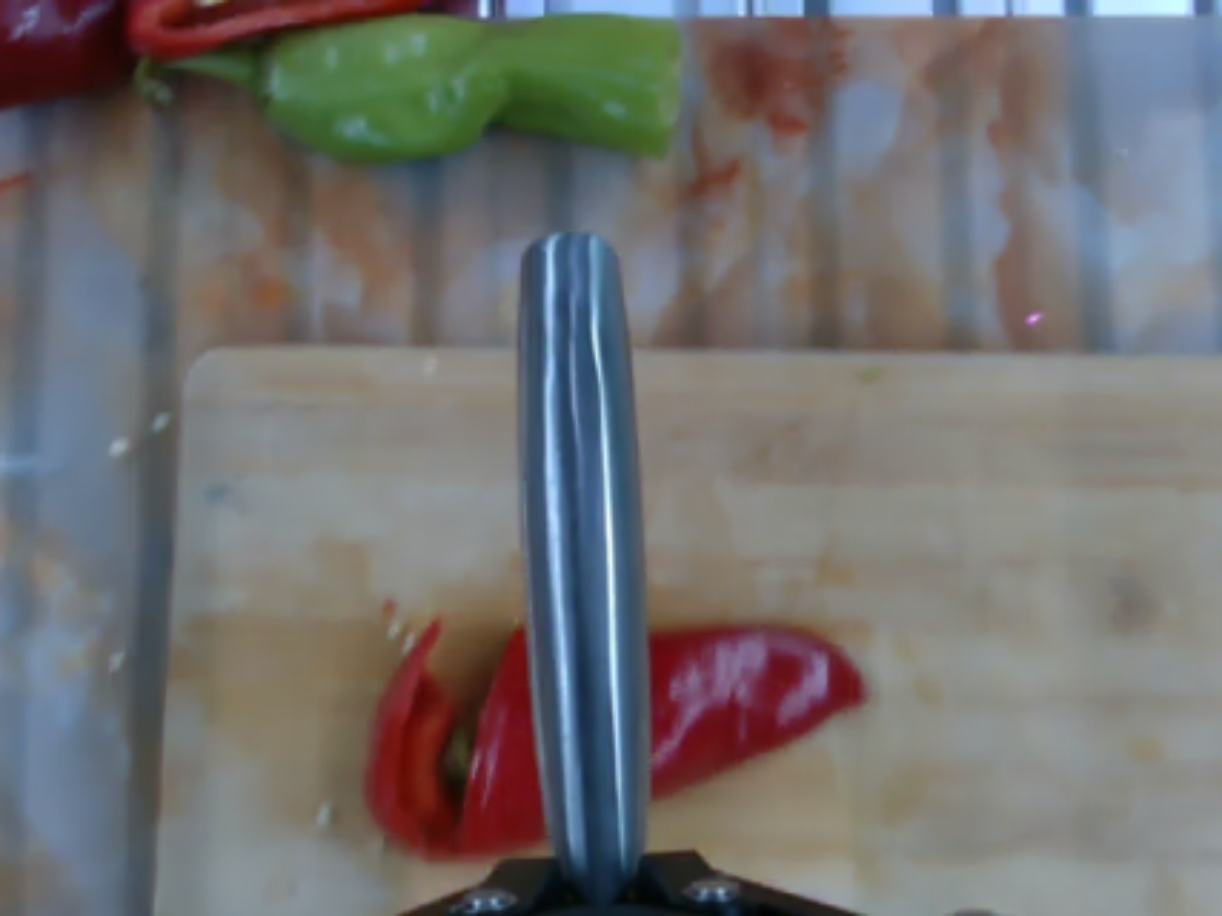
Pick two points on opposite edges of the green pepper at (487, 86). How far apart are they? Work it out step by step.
True size ≈ 12.4 cm
Edge pixels: (256, 91), (680, 82)
Size in pixels = √((680 - 256)² + (91 - 82)²) = 424 px
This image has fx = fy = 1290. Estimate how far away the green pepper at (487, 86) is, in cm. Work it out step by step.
Distance from the camera = focal length · true size / size in pixels = 1290 · 12.4 / 424 = 37.7 cm
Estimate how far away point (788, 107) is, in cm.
40.3
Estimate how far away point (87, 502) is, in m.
0.391
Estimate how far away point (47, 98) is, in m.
0.400
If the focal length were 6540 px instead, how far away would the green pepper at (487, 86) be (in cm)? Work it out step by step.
Distance from the camera = focal length · true size / size in pixels = 6540 · 12.4 / 424 = 191.3 cm
